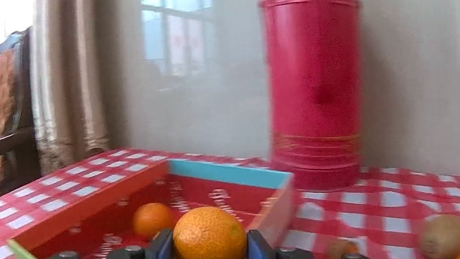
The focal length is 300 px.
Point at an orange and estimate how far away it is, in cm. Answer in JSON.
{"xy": [210, 243], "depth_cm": 11.5}
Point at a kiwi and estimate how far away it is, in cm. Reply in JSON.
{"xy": [444, 237], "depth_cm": 20.0}
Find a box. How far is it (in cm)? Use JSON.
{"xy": [93, 226], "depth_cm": 28.7}
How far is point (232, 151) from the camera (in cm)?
62.7
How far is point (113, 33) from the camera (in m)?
0.706
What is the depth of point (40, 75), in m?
0.651
